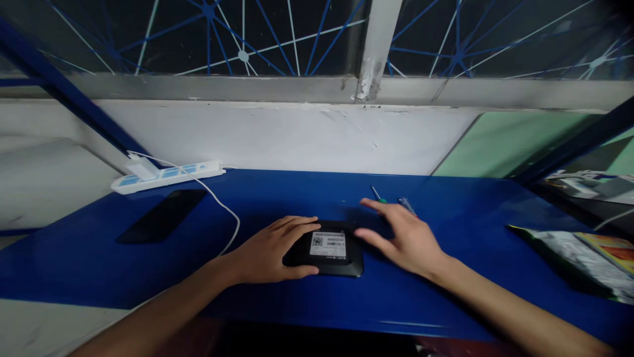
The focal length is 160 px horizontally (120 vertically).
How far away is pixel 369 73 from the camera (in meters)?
0.347

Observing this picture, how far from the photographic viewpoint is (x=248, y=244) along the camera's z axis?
0.236m

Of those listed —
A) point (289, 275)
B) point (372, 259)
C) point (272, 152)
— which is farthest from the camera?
point (272, 152)

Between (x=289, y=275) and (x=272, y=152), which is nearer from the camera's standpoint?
(x=289, y=275)

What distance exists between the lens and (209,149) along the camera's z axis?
18.33 inches

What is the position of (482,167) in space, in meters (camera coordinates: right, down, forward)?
(0.468, -0.033, 0.458)

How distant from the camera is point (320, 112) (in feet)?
1.173

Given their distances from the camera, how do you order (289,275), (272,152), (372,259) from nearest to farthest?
(289,275) < (372,259) < (272,152)

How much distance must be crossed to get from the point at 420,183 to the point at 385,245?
0.395 metres

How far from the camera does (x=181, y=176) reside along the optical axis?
1.350 feet

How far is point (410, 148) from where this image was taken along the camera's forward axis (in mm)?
430

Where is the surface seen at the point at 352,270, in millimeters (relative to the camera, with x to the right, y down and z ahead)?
(42, 184, 231)

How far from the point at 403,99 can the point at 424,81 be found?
0.201 feet

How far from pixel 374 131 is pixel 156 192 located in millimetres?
637

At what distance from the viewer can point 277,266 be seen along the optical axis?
0.215 metres

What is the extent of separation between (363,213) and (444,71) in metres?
0.489

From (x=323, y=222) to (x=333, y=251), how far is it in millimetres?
68

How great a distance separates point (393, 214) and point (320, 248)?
141 mm

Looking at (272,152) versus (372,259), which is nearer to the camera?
(372,259)

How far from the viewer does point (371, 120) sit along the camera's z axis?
14.43 inches

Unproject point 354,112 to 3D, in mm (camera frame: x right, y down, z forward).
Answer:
(70, -192, 350)

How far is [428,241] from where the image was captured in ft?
0.681
